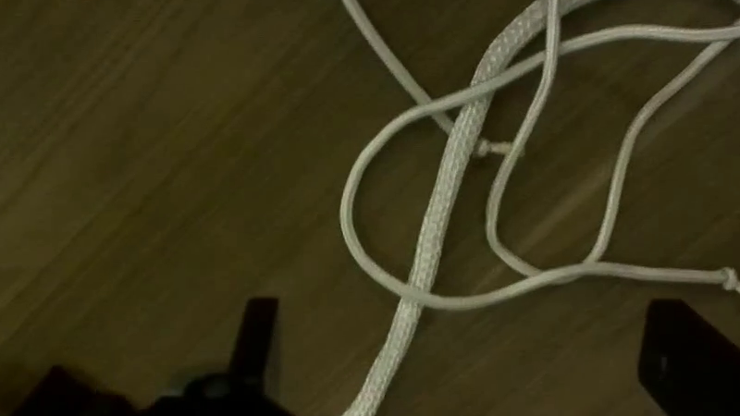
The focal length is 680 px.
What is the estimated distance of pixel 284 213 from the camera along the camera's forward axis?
0.359 m

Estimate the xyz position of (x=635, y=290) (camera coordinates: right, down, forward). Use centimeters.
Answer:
(15.2, 4.8, 39.6)

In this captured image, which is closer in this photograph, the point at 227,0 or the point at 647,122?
the point at 227,0

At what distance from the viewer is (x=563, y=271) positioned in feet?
1.247

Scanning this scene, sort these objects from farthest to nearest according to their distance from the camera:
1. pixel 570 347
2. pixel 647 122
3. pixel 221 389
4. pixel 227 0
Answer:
pixel 570 347, pixel 647 122, pixel 227 0, pixel 221 389

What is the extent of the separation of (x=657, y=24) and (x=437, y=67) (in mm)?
116

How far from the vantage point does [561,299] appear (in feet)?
1.285

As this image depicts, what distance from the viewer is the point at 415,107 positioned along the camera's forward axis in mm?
347

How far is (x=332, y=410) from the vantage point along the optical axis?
0.388m

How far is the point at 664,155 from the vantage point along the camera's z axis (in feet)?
1.244

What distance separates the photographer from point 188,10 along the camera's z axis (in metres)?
0.331

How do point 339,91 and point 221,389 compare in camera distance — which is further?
point 339,91

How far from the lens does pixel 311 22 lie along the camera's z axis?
339mm

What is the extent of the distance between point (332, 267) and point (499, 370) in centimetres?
11.7

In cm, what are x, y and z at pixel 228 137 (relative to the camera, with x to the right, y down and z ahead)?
(-7.3, -3.6, 34.7)

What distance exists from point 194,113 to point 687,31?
0.838 ft

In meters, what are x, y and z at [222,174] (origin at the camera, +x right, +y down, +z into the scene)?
(-0.077, -0.017, 0.350)

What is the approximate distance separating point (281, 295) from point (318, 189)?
2.45 inches

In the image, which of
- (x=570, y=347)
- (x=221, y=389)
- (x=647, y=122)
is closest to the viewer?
(x=221, y=389)

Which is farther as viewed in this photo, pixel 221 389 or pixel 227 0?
pixel 227 0

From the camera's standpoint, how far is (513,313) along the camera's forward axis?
1.278 ft

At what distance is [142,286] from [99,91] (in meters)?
0.104

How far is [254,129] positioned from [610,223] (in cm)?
20.0
